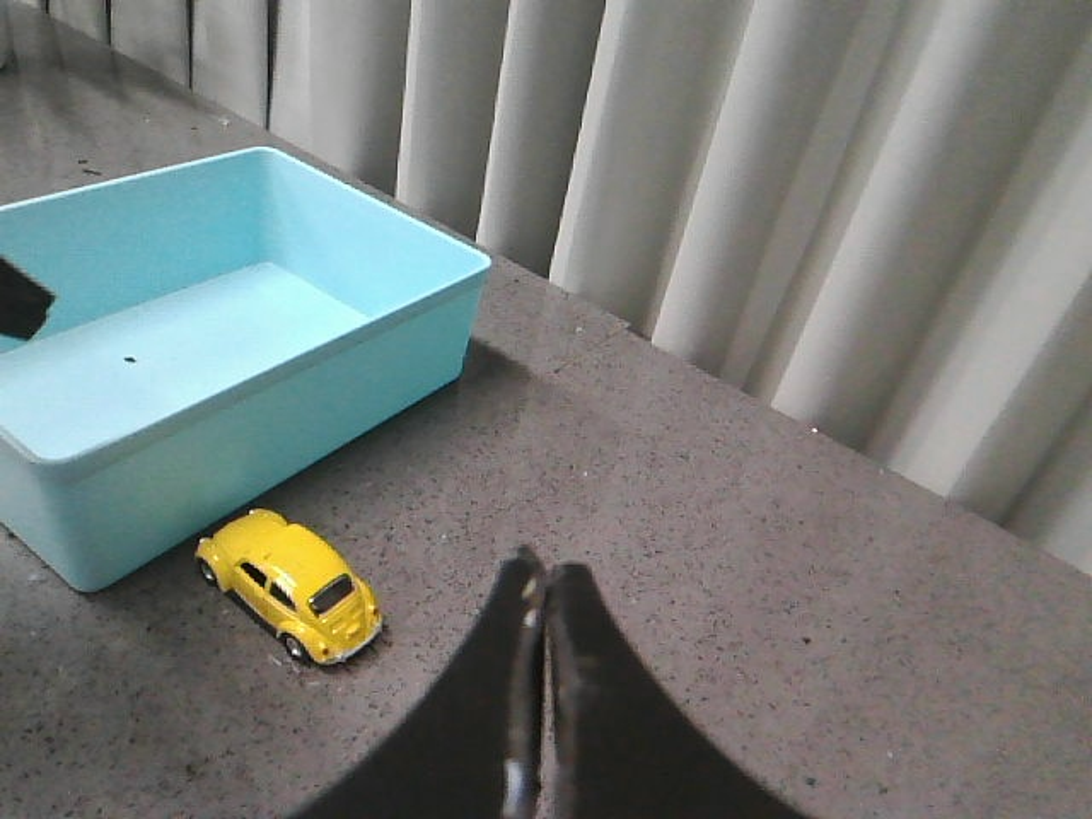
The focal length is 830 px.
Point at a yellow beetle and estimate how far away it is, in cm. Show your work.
Position in the image: (263, 558)
Edges: (226, 525), (362, 647)
Apparent size = sqrt((362 - 226)**2 + (647 - 525)**2) = 183 px
Actual size ~ 9.9 cm
Distance = focal length * actual size / apparent size = 830 * 9.9 / 183 = 44.9 cm
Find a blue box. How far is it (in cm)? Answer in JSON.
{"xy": [251, 311], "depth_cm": 65.1}
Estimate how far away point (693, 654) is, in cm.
46.9
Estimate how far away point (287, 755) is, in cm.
38.3
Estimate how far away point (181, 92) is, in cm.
102.2
